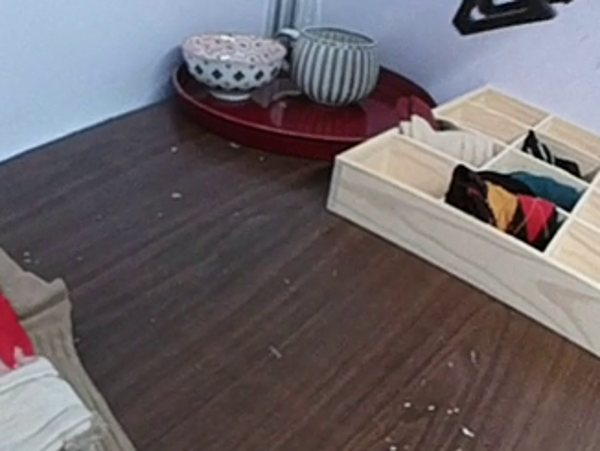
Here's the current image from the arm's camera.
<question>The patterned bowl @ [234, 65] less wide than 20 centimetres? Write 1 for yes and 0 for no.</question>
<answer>1</answer>
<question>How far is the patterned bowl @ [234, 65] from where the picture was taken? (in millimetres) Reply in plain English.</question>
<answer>The camera is separated from the patterned bowl @ [234, 65] by 608 millimetres.</answer>
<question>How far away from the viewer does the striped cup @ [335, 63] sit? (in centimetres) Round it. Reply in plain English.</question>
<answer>Relative to the camera, the striped cup @ [335, 63] sits at a depth of 63 centimetres.</answer>
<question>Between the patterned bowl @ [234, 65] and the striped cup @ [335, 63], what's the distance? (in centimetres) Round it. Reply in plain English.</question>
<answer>The estimated distance from the striped cup @ [335, 63] to the patterned bowl @ [234, 65] is 11 centimetres.</answer>
